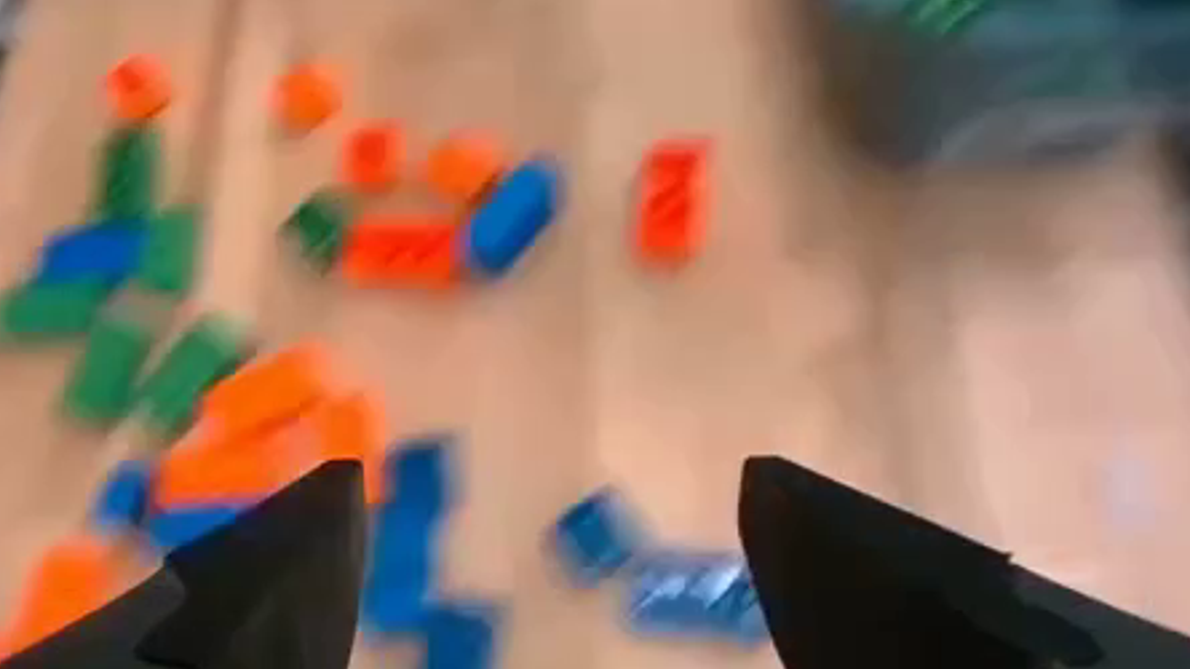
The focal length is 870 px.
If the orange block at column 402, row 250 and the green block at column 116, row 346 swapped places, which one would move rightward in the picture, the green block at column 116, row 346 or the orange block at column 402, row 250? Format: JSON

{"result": "the green block"}

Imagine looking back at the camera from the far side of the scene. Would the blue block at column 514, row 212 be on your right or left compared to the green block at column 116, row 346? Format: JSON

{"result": "left"}

